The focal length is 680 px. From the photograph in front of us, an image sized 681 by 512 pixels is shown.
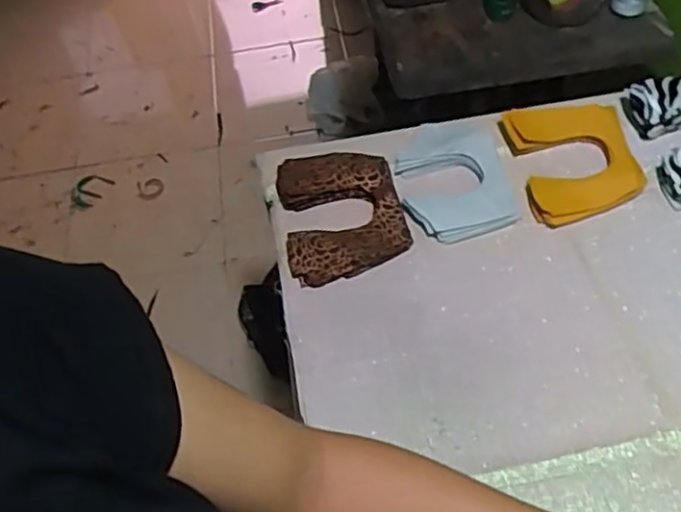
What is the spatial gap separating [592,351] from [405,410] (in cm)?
19.5

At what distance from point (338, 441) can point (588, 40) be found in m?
0.768

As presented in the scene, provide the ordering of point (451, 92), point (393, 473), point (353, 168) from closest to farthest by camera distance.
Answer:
1. point (393, 473)
2. point (353, 168)
3. point (451, 92)

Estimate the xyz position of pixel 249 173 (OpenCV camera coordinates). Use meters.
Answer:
(-0.251, -0.227, 1.889)

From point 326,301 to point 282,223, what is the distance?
5.22 inches

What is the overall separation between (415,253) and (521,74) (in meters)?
0.346

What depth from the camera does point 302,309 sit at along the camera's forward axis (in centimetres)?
71.9

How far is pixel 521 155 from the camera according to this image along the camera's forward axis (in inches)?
31.78

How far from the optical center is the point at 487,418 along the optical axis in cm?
63.6

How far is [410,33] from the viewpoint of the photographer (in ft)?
3.190

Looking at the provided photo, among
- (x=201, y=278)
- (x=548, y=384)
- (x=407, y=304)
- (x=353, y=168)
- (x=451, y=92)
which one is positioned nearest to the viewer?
(x=548, y=384)

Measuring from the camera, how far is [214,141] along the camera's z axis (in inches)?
80.43

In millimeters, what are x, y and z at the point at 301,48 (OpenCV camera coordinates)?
(-128, -680, 2240)

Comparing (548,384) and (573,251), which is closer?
(548,384)

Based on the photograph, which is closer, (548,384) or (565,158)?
(548,384)

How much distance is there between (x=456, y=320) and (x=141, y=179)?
4.821 ft

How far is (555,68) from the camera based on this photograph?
0.930m

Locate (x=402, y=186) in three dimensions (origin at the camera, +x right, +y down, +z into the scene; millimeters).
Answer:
(75, -84, 825)

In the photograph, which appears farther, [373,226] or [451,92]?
[451,92]

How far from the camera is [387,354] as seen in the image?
68.1cm

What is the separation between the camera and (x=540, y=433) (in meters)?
0.624

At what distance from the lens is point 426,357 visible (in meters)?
0.679

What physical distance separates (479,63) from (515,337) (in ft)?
1.406
